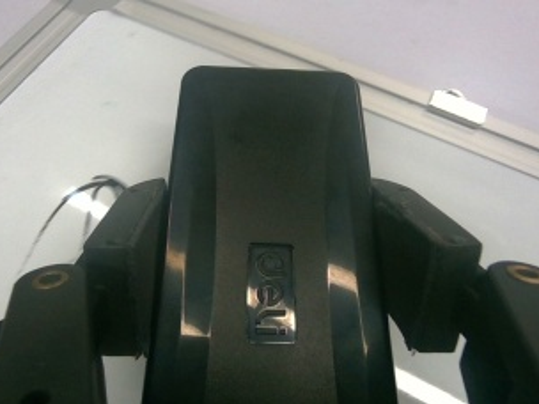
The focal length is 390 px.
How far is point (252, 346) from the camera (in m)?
0.071
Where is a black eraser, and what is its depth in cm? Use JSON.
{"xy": [265, 240], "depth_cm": 7.9}
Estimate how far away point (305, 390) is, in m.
0.068
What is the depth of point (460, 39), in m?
0.166
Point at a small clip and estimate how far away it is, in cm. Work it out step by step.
Location: (458, 105)
Edge pixels: (430, 95), (485, 117)
Apparent size = sqrt((485 - 430)^2 + (117 - 95)^2) = 59 px
Physical size ≈ 2.1 cm
Depth = focal length * physical size / apparent size = 390 * 2.1 / 59 = 13.9 cm
